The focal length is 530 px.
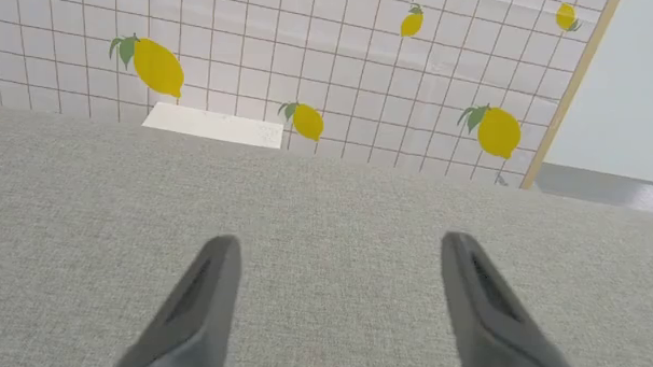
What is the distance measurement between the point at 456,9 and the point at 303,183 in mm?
572

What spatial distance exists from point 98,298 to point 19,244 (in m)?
0.059

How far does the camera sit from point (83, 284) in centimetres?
24.3

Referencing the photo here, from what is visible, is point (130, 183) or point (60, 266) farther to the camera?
point (130, 183)

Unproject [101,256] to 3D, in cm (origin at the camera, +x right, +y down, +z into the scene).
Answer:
(-11.3, 3.7, 26.2)

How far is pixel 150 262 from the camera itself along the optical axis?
0.867 feet

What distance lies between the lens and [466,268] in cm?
9.4

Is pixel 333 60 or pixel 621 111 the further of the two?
pixel 621 111

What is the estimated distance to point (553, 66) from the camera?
870 mm

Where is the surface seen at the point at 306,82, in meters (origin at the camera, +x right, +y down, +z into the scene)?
(-0.034, -0.168, 0.884)

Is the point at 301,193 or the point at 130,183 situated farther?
the point at 301,193

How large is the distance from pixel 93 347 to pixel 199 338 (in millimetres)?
160

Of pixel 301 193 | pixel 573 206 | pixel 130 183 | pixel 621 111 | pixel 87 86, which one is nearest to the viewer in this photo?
pixel 130 183

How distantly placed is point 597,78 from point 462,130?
0.360 metres

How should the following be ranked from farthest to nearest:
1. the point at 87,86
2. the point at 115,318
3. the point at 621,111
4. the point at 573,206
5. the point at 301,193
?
the point at 621,111
the point at 87,86
the point at 573,206
the point at 301,193
the point at 115,318

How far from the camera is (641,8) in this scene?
1.001 meters

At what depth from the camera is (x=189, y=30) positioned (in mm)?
838

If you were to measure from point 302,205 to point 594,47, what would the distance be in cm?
72.1

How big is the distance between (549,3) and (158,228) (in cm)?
74.7

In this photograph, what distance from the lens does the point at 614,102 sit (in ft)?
3.616

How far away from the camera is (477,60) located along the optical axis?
865mm

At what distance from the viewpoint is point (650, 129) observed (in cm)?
113.4

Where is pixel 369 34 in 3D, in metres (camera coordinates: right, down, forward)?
(0.066, -0.234, 0.844)
